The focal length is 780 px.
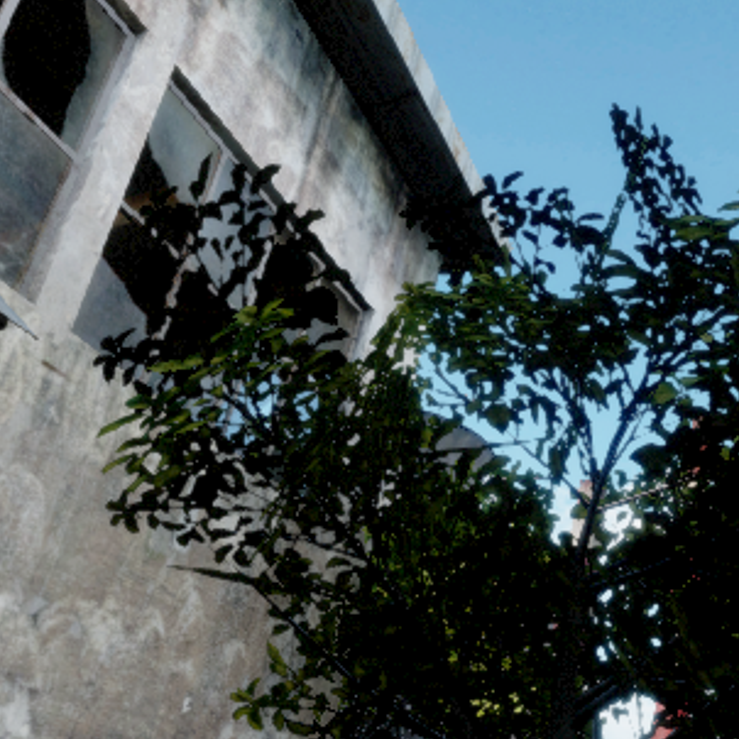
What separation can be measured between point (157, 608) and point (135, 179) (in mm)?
7368

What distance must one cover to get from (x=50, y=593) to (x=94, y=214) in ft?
9.53

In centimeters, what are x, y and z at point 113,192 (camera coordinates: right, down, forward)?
(-205, -135, 623)

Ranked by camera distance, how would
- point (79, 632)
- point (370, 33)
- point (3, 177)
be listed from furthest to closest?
point (3, 177) > point (370, 33) > point (79, 632)

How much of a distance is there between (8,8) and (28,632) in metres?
4.44

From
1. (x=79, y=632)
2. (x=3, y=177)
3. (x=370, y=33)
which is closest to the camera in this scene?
(x=79, y=632)

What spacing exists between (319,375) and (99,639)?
2.93m

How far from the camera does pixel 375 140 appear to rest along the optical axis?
992 centimetres

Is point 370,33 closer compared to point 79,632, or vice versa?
point 79,632

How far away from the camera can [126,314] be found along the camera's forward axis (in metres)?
14.0

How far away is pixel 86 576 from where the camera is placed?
565cm

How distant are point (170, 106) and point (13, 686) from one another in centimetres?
761

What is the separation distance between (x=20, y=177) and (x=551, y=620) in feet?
33.1

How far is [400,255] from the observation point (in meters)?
10.3

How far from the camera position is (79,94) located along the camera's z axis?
10400 millimetres

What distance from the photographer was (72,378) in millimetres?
5705

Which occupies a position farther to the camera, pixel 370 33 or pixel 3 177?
pixel 3 177

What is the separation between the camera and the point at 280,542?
25.6 feet

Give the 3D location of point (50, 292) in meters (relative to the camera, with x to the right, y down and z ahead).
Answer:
(-2.35, -0.54, 5.61)

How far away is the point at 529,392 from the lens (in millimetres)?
5360

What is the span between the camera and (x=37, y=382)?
17.8ft

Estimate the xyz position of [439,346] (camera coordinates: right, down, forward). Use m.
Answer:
(0.49, -0.13, 6.23)
